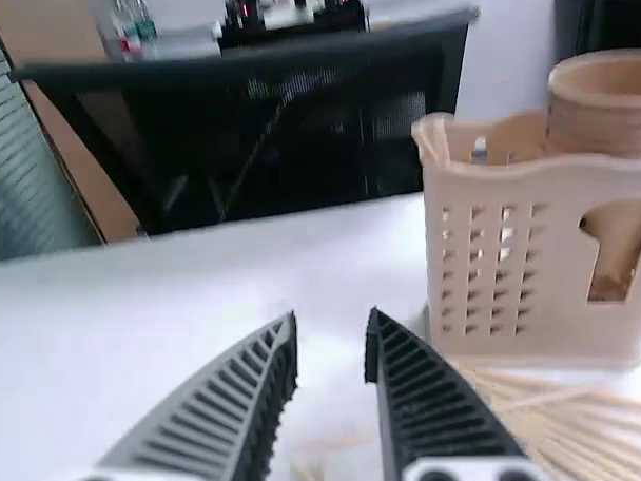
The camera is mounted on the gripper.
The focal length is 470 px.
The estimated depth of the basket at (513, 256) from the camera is 0.264 m.
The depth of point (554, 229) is 0.250 m.
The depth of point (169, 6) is 1.672 m.
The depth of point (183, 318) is 0.403 m.
